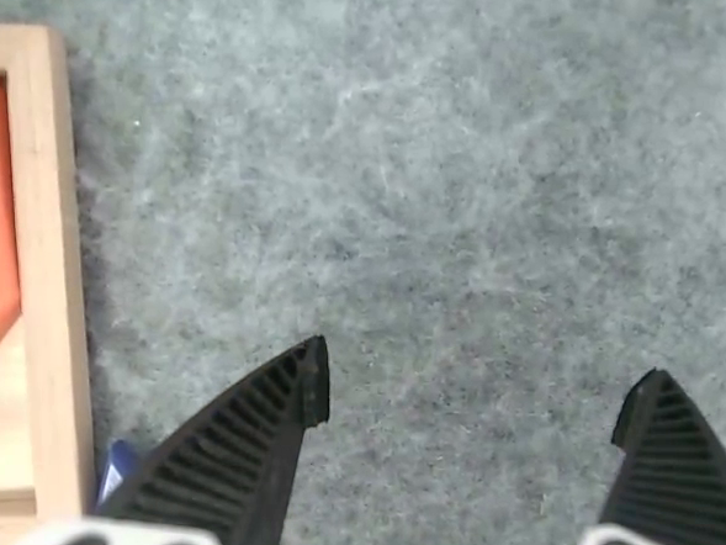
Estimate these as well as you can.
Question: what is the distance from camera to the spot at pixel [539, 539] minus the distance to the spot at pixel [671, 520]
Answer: 70 millimeters

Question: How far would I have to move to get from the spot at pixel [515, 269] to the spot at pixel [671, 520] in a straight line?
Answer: 72 millimeters

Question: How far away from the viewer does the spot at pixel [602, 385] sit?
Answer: 148 millimeters

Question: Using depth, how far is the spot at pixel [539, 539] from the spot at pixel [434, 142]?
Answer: 108 millimeters

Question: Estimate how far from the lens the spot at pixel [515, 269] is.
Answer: 143 millimeters

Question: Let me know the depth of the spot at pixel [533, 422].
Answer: 148 millimeters

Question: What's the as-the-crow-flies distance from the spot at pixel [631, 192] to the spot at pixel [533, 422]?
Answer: 64 millimeters

